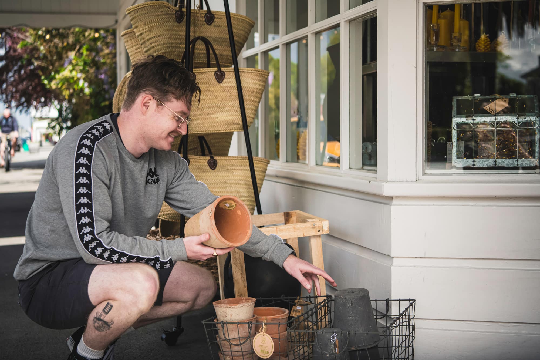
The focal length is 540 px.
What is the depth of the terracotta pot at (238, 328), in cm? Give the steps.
Opposite edges: (217, 332), (255, 327)
True size ≈ 13.8 cm
Apparent size = √((255 - 217)² + (332 - 327)²) = 38 px
Depth = focal length × true size / apparent size = 540 × 13.8 / 38 = 196.1 cm
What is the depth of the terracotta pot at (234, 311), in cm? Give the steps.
Opposite edges: (213, 306), (255, 301)
True size ≈ 15.6 cm
Apparent size = √((255 - 213)² + (306 - 301)²) = 42 px
Depth = focal length × true size / apparent size = 540 × 15.6 / 42 = 200.6 cm
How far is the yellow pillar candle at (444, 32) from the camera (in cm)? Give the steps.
Opposite edges: (446, 14), (446, 46)
True size ≈ 13.5 cm
Apparent size = 46 - 14 = 32 px
Depth = focal length × true size / apparent size = 540 × 13.5 / 32 = 227.8 cm
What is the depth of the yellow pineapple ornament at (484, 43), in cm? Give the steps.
Opposite edges: (483, 33), (483, 52)
True size ≈ 7.8 cm
Apparent size = 52 - 33 = 19 px
Depth = focal length × true size / apparent size = 540 × 7.8 / 19 = 221.7 cm
